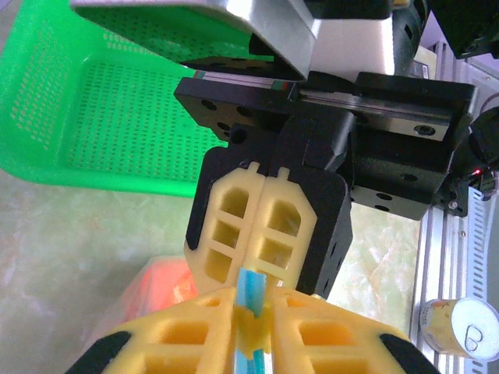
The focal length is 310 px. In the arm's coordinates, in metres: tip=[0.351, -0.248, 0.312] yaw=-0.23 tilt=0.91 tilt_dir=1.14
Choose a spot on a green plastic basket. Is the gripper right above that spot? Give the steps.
Green plastic basket: pixel (92, 117)
Spot straight below the gripper: (252, 282)
Offset right in the image ≈ -0.150 m
Offset up in the image ≈ 0.224 m
Image right, in the arm's axes = (cos(yaw), sin(yaw)) = (cos(-0.23), sin(-0.23)) = (0.974, -0.228)
Image up, in the arm's axes = (-sin(yaw), cos(yaw)) = (0.228, 0.974)
Move = offset right * image right + offset up * image up = -0.150 * (0.974, -0.228) + 0.224 * (0.228, 0.974) = (-0.095, 0.252) m
Target = tip + move = (0.351, -0.248) + (-0.095, 0.252) = (0.256, 0.004) m
Distance to move = sqrt((-0.095)^2 + 0.252^2) = 0.269 m
Lined up (within 0.02 m)? 0.269 >= 0.02, so no
